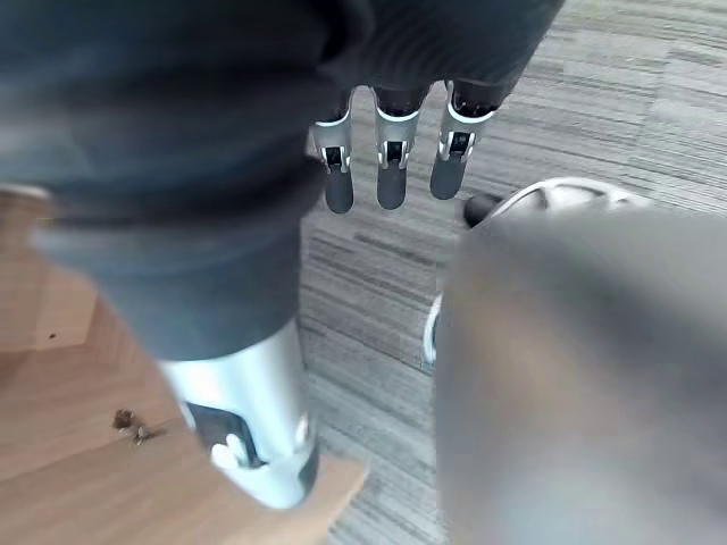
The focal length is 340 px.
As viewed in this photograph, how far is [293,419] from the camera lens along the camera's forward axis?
0.09m

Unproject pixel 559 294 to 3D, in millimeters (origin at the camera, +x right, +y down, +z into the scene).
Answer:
(67, 3, 112)

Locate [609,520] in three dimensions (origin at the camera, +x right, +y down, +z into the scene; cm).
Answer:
(7.4, 6.8, 9.8)

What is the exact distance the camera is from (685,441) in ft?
0.30

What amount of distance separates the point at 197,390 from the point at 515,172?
2.031 feet

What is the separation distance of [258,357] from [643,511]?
0.373 ft

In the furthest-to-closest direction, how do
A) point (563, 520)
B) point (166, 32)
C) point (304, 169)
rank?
point (563, 520), point (304, 169), point (166, 32)

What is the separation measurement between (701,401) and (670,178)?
1.876ft

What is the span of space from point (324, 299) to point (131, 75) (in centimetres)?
68.0

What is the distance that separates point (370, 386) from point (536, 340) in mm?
591

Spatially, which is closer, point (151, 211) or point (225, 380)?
point (151, 211)

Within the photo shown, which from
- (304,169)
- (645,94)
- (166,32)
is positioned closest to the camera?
(166,32)

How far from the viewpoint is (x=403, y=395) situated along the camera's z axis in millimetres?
642

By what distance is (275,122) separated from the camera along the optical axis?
0.05 meters

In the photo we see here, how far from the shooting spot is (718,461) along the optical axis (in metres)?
0.08

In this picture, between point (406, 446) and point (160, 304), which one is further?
point (406, 446)

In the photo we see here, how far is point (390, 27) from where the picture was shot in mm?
54

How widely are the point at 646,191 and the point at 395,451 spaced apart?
0.59 metres

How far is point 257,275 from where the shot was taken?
0.06 metres

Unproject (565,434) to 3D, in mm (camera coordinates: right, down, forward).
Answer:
(57, 40, 92)

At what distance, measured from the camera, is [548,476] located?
97 millimetres

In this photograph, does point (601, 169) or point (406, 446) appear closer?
point (601, 169)

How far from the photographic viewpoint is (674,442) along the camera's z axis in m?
0.09
